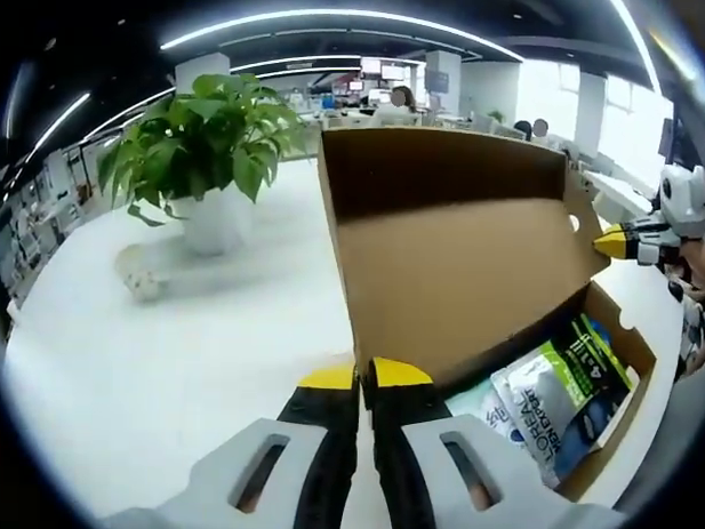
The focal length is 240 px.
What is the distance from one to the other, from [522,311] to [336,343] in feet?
0.630

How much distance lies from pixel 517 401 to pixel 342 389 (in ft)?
0.472

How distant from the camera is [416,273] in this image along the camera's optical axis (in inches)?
6.85

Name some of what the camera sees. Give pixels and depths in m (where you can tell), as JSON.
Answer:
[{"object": "shoe box", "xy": [617, 419]}, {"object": "lid", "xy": [463, 237], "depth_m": 0.193}]

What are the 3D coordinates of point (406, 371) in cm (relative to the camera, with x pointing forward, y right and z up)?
(9.4, 2.3, -4.6)

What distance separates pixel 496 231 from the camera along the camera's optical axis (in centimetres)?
20.0

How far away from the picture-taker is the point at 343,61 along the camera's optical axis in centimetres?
458.9

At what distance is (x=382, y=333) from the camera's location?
0.500ft

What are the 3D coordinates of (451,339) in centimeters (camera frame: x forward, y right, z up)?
(15.0, 6.7, -5.2)

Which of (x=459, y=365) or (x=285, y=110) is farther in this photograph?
(x=285, y=110)

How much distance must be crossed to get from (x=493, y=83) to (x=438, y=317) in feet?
21.700

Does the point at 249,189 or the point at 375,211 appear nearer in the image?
the point at 375,211

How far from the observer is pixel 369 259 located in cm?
17.8

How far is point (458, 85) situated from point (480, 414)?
23.454 feet

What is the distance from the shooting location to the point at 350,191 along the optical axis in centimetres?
19.2

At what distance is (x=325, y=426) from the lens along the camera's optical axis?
64mm

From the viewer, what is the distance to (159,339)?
24.6cm

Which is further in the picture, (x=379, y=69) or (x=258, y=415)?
(x=379, y=69)
